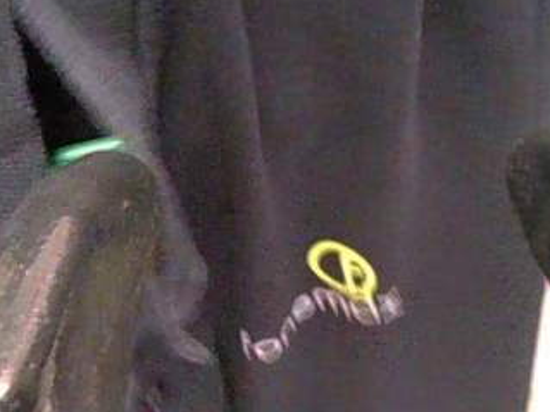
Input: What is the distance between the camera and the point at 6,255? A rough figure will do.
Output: Depth: 3 in.
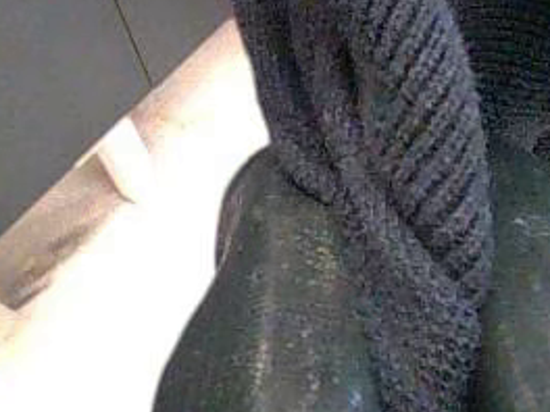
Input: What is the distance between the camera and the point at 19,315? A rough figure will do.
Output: Depth: 38 in.
